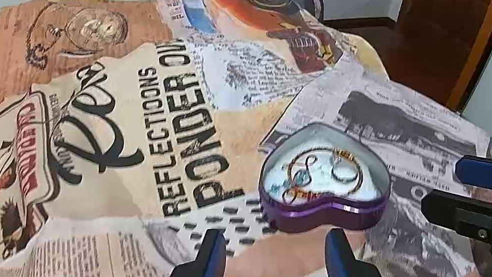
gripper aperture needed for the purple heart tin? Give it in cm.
10.0 centimetres.

